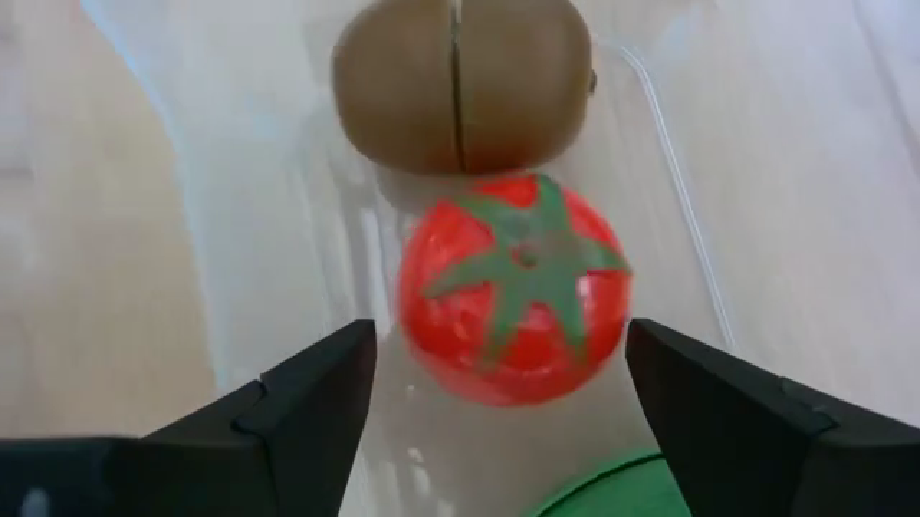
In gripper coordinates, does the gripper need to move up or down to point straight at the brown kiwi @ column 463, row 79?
up
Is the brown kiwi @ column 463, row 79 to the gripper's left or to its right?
left
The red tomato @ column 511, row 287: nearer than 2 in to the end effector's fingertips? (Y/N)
Y
